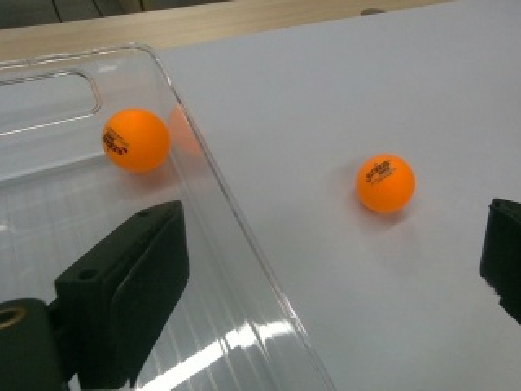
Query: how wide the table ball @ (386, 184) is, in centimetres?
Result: Around 3.8 cm.
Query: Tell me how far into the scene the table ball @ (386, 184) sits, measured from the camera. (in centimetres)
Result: Around 22.8 cm.
